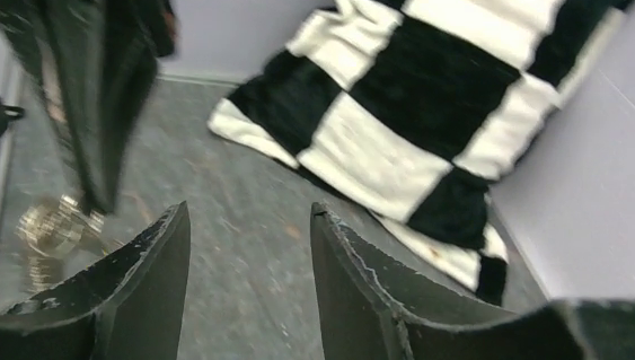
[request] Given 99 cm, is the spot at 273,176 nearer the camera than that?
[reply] Yep
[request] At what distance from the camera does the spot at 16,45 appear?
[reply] 16 cm.
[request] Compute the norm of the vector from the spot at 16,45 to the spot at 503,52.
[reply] Around 54 cm, point to point.
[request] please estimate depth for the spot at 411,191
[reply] Depth: 64 cm.
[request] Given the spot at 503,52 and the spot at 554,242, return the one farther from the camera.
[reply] It would be the spot at 554,242.
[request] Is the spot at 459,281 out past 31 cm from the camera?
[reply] Yep
